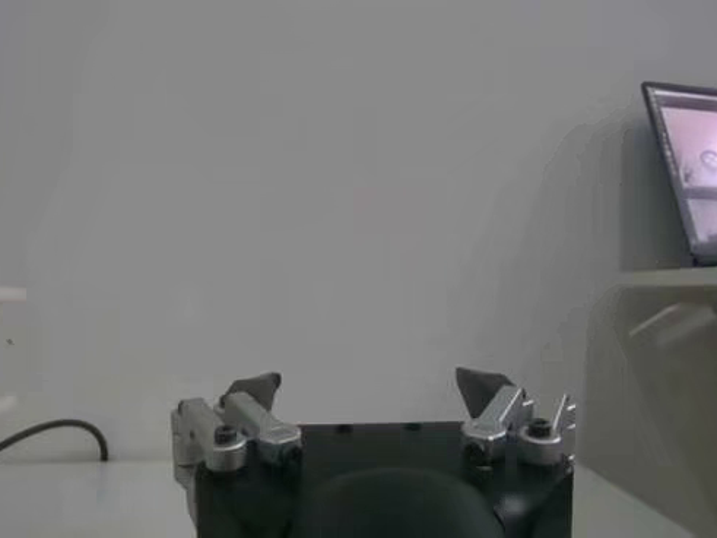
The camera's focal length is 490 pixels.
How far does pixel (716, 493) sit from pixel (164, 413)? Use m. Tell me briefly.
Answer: The actual distance between pixel (164, 413) and pixel (716, 493) is close to 0.737 metres.
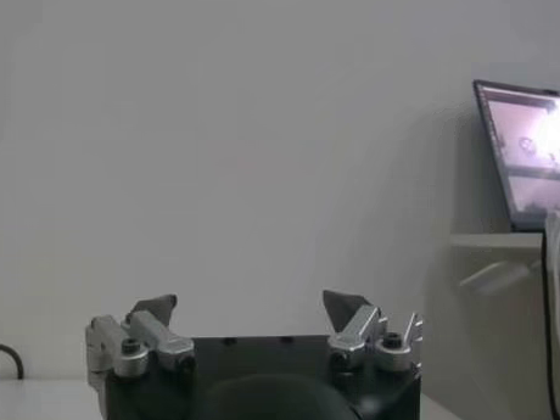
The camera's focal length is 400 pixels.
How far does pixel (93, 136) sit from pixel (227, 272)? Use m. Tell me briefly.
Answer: The actual distance between pixel (227, 272) and pixel (93, 136) is close to 0.271 metres.
